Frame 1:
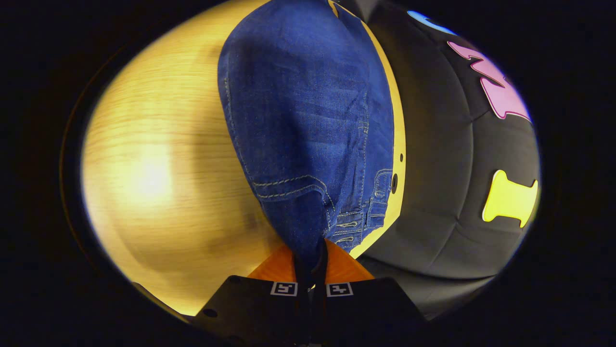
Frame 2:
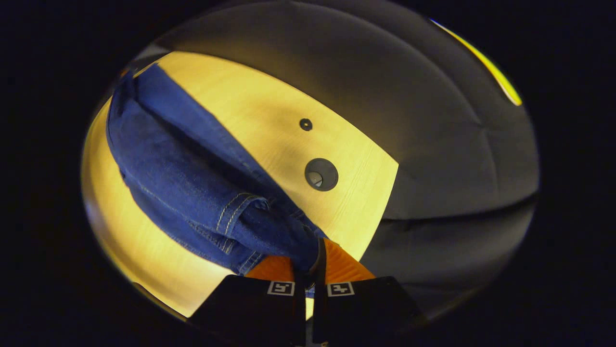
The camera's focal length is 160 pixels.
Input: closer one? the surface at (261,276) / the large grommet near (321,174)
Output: the surface at (261,276)
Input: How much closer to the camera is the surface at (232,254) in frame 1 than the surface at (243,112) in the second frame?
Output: 129 millimeters
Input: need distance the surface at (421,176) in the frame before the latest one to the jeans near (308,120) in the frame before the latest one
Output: approx. 424 millimeters
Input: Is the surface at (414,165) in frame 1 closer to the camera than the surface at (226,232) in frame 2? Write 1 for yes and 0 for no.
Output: 0
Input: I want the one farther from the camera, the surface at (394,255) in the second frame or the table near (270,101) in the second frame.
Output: the surface at (394,255) in the second frame
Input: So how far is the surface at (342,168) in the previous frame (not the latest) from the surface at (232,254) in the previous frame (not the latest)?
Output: approx. 123 millimeters
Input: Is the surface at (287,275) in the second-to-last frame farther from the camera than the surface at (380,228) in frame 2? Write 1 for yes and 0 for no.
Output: 0
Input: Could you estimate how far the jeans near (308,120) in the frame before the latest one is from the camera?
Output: approx. 106 millimeters
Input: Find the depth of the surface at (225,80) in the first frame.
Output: approx. 66 millimeters
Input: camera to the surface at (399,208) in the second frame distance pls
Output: approx. 379 millimeters
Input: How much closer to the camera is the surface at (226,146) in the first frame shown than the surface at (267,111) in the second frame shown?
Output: 148 millimeters
